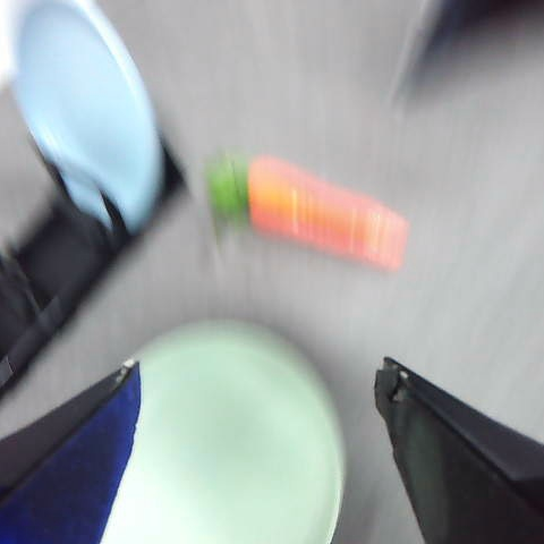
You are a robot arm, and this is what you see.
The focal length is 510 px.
Q: How far ahead, along the approach direction, is the green plate near (229, 442) from the gripper fingers?
A: 19.5 centimeters
Q: the carrot near (326, 215) less than 14 centimeters from the end effector fingertips
A: No
Q: left or right of the gripper, the green plate near (229, 442)?
A: Left
